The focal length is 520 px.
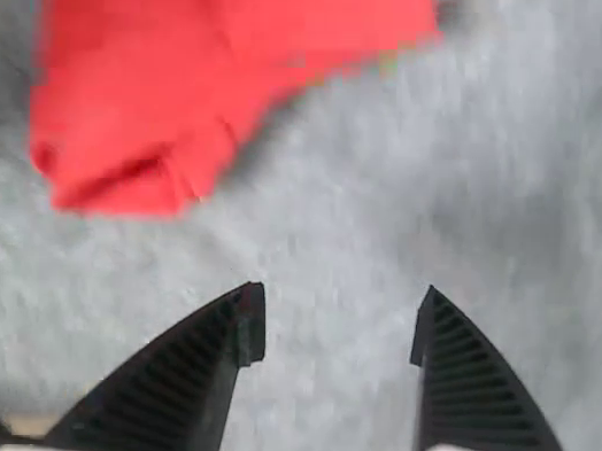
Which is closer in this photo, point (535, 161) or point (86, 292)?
point (535, 161)

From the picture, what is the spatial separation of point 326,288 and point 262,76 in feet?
0.288

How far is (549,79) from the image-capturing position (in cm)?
16.6

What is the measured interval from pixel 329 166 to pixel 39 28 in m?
0.103

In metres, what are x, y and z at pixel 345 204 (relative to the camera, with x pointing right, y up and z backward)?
(0.016, 0.008, -0.189)

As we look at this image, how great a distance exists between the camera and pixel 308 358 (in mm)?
224

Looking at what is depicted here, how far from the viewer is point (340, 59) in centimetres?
15.6

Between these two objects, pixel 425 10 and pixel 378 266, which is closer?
pixel 425 10

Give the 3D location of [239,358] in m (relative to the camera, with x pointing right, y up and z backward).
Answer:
(-0.014, -0.031, -0.122)

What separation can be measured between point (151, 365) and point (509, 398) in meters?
0.065

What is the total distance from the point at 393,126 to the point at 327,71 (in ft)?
0.097

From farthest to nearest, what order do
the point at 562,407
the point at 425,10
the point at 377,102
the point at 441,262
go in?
the point at 562,407
the point at 441,262
the point at 377,102
the point at 425,10

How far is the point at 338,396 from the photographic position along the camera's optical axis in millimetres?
232

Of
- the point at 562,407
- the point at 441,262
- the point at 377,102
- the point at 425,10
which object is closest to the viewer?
the point at 425,10

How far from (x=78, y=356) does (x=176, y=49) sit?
0.141m

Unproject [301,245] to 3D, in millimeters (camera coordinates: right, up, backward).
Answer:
(0, -7, -197)

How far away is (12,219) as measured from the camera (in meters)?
0.190

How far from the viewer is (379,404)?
0.233 metres

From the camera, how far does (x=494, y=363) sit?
99mm

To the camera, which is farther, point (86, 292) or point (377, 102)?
point (86, 292)

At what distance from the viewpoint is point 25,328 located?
215 millimetres

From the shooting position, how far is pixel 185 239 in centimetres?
19.8

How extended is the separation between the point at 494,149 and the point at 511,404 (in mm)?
110
